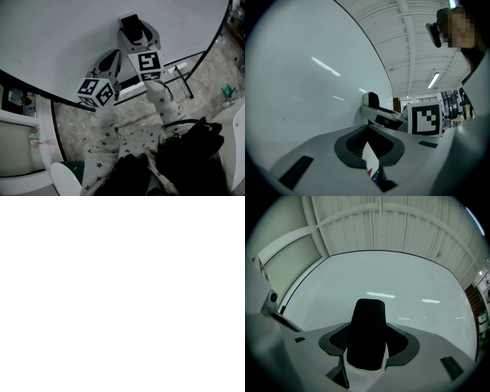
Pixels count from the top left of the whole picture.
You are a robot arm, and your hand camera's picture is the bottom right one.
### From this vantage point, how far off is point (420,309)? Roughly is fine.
About 12 cm from the camera.

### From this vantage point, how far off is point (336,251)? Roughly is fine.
About 122 cm from the camera.

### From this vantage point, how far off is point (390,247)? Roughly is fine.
About 102 cm from the camera.

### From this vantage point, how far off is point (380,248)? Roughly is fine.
About 107 cm from the camera.

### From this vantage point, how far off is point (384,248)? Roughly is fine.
About 107 cm from the camera.

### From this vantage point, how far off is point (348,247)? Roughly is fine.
About 116 cm from the camera.

